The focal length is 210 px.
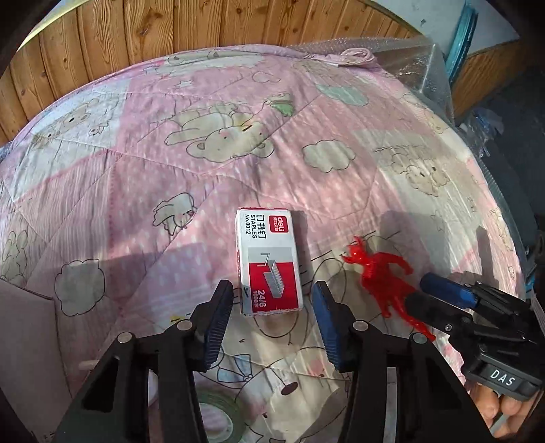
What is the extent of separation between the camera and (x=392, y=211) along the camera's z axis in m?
0.187

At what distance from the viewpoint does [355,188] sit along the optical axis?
0.624ft

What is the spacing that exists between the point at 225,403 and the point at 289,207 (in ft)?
0.496

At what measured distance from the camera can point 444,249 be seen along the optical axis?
181mm

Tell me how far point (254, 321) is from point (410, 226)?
0.179m

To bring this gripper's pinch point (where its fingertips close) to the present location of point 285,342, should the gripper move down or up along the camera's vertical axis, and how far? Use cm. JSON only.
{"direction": "down", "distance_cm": 3.7}

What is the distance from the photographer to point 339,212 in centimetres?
17.4

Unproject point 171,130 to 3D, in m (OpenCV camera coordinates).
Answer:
(-0.109, -0.108, 0.187)

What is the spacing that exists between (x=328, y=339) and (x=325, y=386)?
67 millimetres

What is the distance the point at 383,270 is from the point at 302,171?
112mm

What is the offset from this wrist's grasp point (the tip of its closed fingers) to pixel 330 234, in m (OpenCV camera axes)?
(0.047, -0.032, 0.032)

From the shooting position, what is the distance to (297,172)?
185 millimetres

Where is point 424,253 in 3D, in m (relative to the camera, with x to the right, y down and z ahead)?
(0.156, 0.022, 0.173)

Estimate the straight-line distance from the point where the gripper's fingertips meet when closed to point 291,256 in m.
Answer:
0.023

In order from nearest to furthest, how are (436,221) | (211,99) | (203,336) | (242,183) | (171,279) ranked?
(203,336) < (171,279) < (242,183) < (436,221) < (211,99)

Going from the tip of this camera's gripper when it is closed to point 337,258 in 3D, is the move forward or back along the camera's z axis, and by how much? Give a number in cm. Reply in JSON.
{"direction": "forward", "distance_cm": 2.4}

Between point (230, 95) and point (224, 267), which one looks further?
point (230, 95)

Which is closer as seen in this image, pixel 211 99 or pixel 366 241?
pixel 366 241

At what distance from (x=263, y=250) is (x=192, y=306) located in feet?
0.194

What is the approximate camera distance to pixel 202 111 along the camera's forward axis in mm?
207

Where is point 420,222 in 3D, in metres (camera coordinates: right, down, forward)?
(0.164, -0.010, 0.190)

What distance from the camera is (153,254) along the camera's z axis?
131 millimetres

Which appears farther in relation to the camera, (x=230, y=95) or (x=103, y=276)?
(x=230, y=95)

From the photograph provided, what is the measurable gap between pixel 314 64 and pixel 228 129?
1.089 feet

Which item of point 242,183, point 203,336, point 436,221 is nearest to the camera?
point 203,336

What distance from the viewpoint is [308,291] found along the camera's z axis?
0.140m

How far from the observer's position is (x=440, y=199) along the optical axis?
0.720 feet
